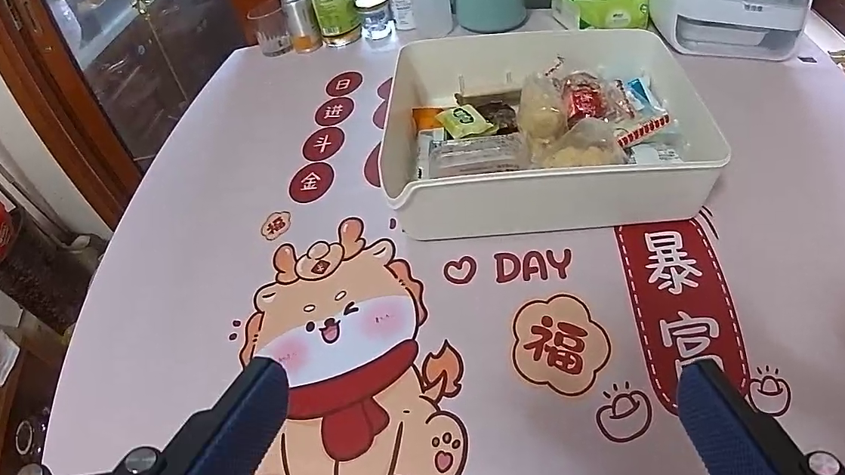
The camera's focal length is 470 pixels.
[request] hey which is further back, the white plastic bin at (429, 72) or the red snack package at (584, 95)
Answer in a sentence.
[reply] Ranking the white plastic bin at (429, 72) and the red snack package at (584, 95) by depth, the farther comes out as the white plastic bin.
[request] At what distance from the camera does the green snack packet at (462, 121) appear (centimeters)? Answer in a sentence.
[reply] The estimated depth of the green snack packet at (462, 121) from the camera is 48.7 cm.
